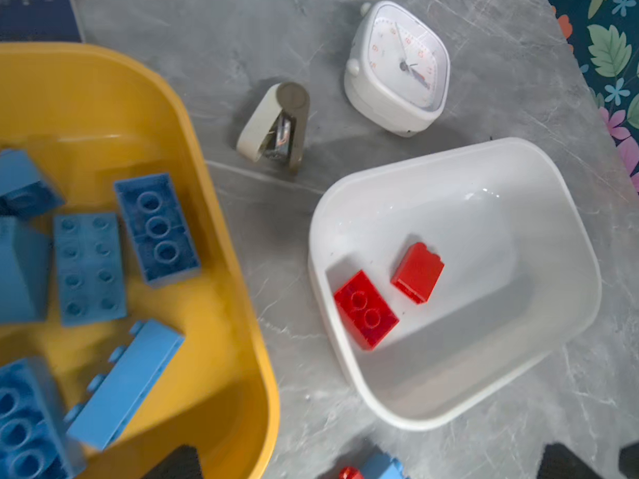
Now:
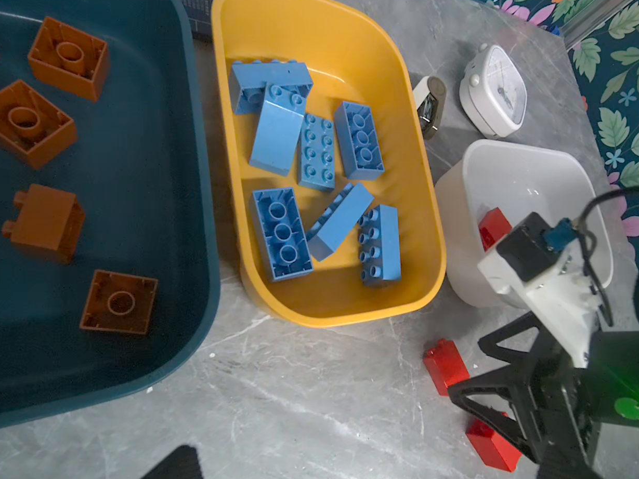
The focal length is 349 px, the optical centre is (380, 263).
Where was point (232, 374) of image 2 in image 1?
out of view
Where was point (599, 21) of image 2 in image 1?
out of view
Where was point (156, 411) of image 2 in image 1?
out of view
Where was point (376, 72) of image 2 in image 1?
[158, 121]
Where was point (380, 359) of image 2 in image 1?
out of view
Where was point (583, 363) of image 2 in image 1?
out of view
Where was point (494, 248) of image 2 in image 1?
moved
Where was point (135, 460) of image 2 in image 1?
out of view
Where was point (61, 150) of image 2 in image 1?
out of view
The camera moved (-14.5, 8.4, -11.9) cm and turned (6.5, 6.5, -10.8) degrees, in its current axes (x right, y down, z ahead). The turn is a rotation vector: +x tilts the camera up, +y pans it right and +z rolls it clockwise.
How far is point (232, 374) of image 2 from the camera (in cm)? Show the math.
In image 1: out of view, so can't triangulate
Depth by eye ≈ 24.5 cm
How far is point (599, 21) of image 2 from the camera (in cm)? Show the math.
In image 1: out of view, so can't triangulate
Depth by eye ≈ 66.1 cm
